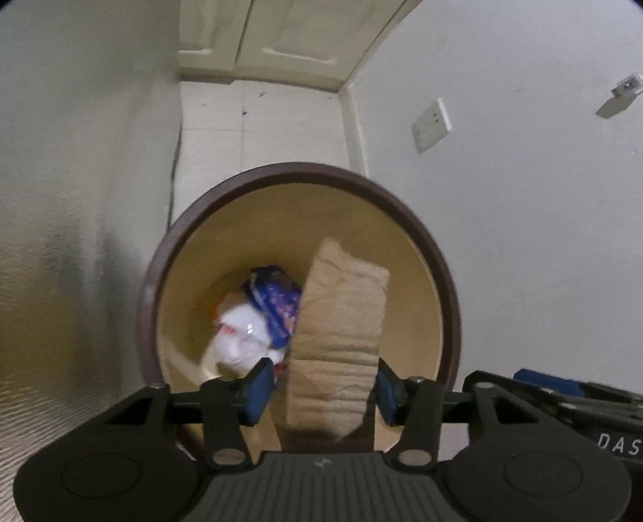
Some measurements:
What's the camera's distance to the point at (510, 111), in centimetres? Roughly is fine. 39 centimetres or so.
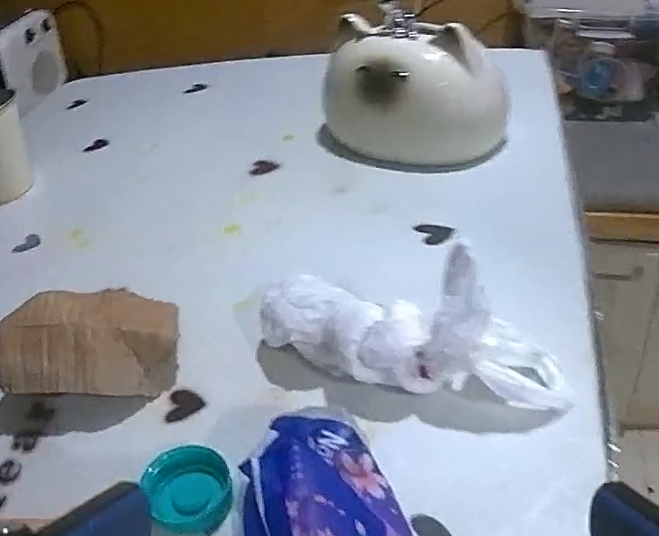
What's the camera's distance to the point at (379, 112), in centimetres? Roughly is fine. 57 centimetres or so.
